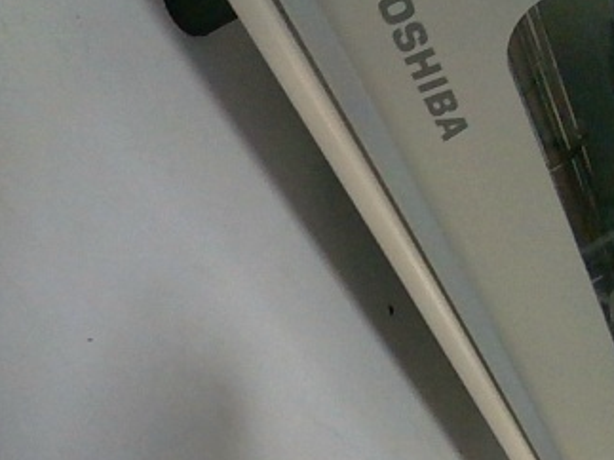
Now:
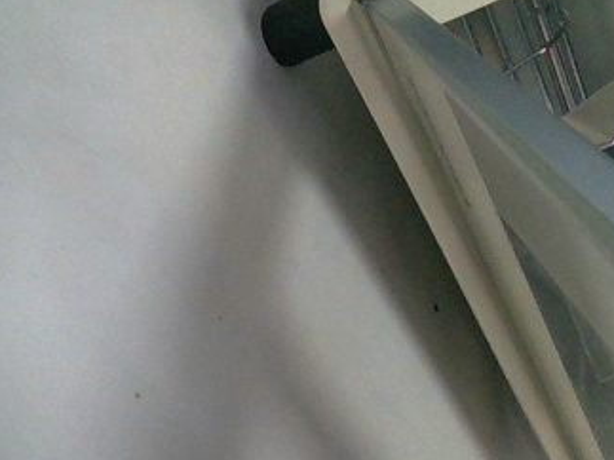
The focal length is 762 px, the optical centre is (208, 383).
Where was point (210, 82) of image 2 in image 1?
[85, 56]
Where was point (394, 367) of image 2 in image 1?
[340, 378]
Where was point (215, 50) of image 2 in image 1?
[95, 18]
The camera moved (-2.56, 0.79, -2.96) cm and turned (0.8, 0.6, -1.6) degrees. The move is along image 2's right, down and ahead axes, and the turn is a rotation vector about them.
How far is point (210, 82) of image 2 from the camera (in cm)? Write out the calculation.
Same point in image 1: (85, 56)
Lens distortion: small
Without the rotation = (85, 56) rotated by (-0.8, -0.6, 1.6) degrees = (87, 65)
Shift in x = 87 - 210 = -123 px
Pixels from centre = 87 - 208 = -121 px
Depth = (focal length × move right - pixels from centre × move ahead) / shift = (762 × (-2.56) - (-121) × (-2.96)) / (-123) = (-1950.72 - 358.16) / (-123) = -2308.88 / (-123) = 18.8 cm
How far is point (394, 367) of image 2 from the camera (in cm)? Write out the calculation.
Same point in image 1: (340, 378)
Lens distortion: small
Without the rotation = (340, 378) rotated by (-0.8, -0.6, 1.6) degrees = (332, 392)
Shift in x = 332 - 394 = -62 px
Pixels from centre = 332 - 208 = 124 px
Depth = (focal length × move right - pixels from centre × move ahead) / shift = (762 × (-2.56) - 124 × (-2.96)) / (-62) = (-1950.72 - (-367.04)) / (-62) = -1583.68 / (-62) = 25.5 cm
